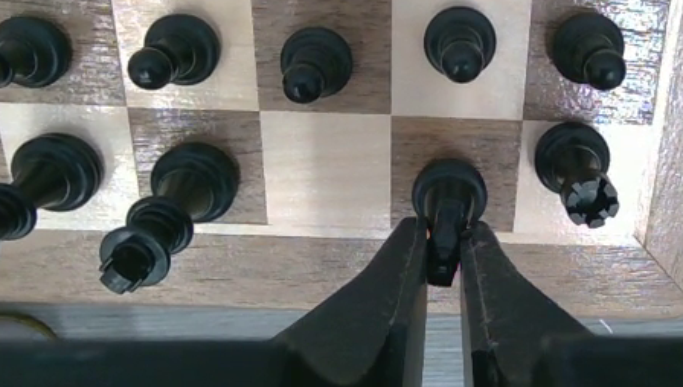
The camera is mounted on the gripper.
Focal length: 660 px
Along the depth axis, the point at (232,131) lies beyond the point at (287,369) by 11.8 cm.
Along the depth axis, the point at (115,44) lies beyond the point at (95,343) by 11.7 cm.
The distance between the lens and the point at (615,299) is 16.5 cm.
